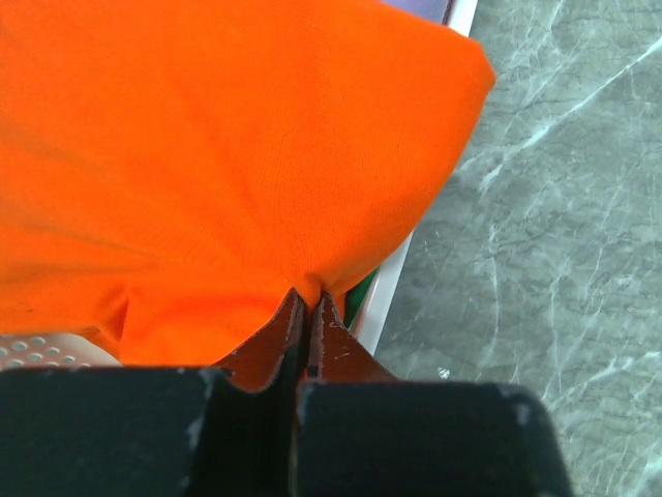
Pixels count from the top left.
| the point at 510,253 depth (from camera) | 241 mm |
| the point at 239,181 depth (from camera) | 150 mm |
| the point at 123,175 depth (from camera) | 158 mm |
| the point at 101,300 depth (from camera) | 202 mm |
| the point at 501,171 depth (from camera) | 246 mm |
